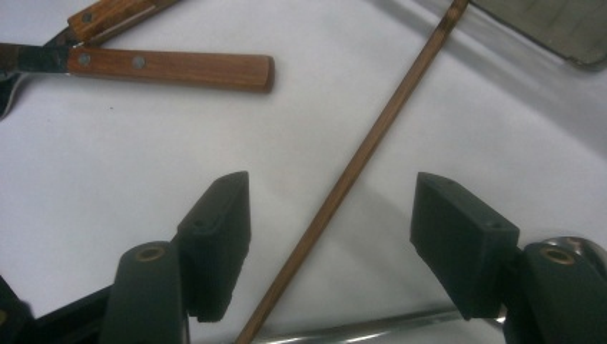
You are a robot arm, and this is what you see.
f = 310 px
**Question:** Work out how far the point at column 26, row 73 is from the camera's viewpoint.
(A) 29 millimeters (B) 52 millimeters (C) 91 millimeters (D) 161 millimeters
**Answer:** (D) 161 millimeters

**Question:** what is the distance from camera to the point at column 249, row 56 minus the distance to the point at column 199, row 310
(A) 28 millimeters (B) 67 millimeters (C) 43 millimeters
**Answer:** (B) 67 millimeters

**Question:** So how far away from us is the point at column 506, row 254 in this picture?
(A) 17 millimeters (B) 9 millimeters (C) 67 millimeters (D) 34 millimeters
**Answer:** (C) 67 millimeters

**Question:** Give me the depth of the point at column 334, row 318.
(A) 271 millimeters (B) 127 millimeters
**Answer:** (B) 127 millimeters

